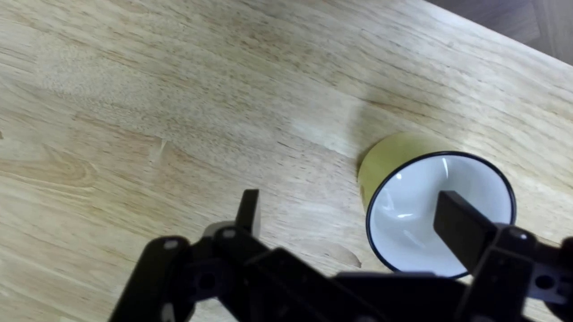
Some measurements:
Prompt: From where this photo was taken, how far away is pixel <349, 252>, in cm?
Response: 33.0 cm.

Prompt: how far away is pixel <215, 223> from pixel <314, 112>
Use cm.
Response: 14.0 cm.

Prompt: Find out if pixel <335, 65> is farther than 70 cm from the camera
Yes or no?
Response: No.

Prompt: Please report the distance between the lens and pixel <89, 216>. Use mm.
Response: 338 mm.

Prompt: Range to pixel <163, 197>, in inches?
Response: 12.8 in.

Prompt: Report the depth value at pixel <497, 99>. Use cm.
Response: 27.4 cm.

